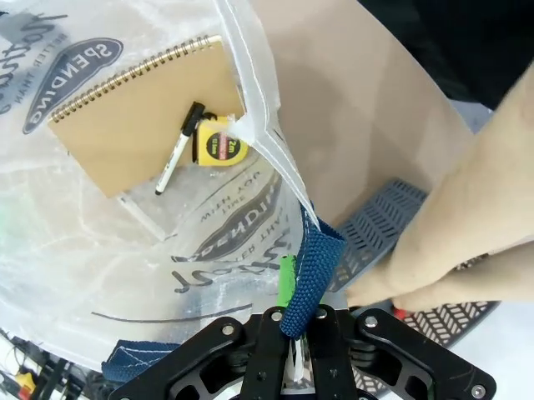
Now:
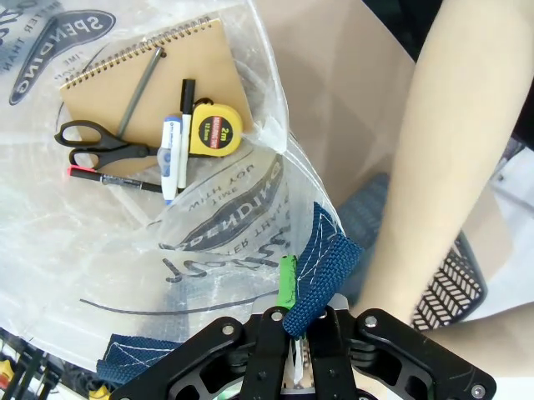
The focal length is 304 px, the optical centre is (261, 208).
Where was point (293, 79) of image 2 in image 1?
[303, 89]
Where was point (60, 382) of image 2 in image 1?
[82, 394]
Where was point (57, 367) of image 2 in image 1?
[80, 379]
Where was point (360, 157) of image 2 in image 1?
[374, 163]
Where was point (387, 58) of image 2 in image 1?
[394, 63]
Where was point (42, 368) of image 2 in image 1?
[64, 381]
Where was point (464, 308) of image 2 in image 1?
[484, 310]
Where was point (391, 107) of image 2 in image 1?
[402, 111]
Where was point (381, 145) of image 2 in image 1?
[394, 149]
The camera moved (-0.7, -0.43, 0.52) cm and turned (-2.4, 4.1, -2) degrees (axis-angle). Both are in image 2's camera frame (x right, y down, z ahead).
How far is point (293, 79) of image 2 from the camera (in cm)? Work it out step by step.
Same point in image 1: (303, 89)
Lens distortion: too large to triangulate
Estimated depth ≈ 33.7 cm
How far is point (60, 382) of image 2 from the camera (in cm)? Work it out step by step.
Same point in image 1: (82, 394)
Lens distortion: too large to triangulate
Estimated depth ≈ 58.3 cm
